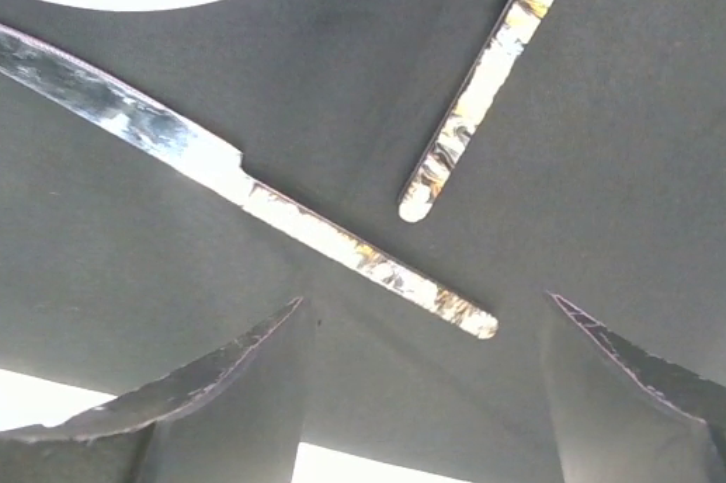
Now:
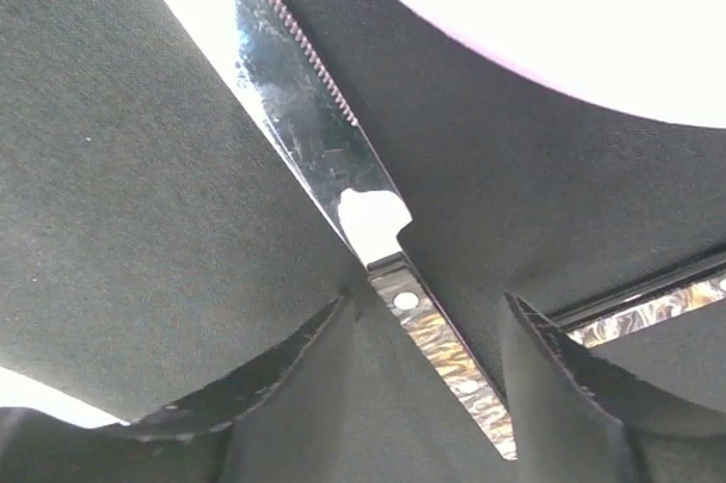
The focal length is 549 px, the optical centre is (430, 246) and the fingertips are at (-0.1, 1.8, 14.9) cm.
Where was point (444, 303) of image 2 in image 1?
[311, 205]
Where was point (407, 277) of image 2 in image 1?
[263, 193]
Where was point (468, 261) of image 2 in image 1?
[299, 157]
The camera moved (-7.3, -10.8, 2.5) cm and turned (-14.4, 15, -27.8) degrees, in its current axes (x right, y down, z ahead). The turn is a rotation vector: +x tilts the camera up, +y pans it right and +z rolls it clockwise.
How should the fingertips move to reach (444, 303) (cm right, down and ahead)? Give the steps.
Same point in image 1: (311, 205)
Lens distortion: small
With the camera's turn undone = (311, 205) rotated by (14.4, -15, 27.8) degrees = (215, -45)
Parallax in y = -45 − 303 = -348 px
Pixels from centre = -45 − 246 = -291 px
Depth = (focal length × move down − pixels from centre × move ahead) ÷ parallax = (549 × (-10.8) − (-291) × 2.5) ÷ (-348) = (-5929.2 − (-727.5)) ÷ (-348) = -5201.7 ÷ (-348) = 14.9 cm
Right of the camera = (x − centre x) × depth ÷ focal length = (444 − 430) × 14.9 ÷ 549 = 0.4 cm
Down from the camera = (y − centre y) × depth ÷ focal length = (303 − 246) × 14.9 ÷ 549 = 1.5 cm
Offset = (right, down, depth) − fingertips = (0.4, 1.5, 14.9) − (-0.1, 1.8, 14.9) = (0.5, -0.3, 0.0) cm
Is that point where the fingertips would close? yes
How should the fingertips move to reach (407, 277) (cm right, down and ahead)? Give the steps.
Same point in image 1: (263, 193)
Lens distortion: small
With the camera's turn undone = (263, 193) rotated by (14.4, -15, 27.8) degrees = (165, -92)
Parallax in y = -92 − 277 = -369 px
Pixels from centre = -92 − 246 = -338 px
Depth = (focal length × move down − pixels from centre × move ahead) ÷ parallax = (549 × (-10.8) − (-338) × 2.5) ÷ (-369) = (-5929.2 − (-845)) ÷ (-369) = -5084.2 ÷ (-369) = 13.8 cm
Right of the camera = (x − centre x) × depth ÷ focal length = (407 − 430) × 13.8 ÷ 549 = -0.6 cm
Down from the camera = (y − centre y) × depth ÷ focal length = (277 − 246) × 13.8 ÷ 549 = 0.8 cm
Offset = (right, down, depth) − fingertips = (-0.6, 0.8, 13.8) − (-0.1, 1.8, 14.9) = (-0.5, -1.0, -1.1) cm
Is that point where the fingertips would close? maybe
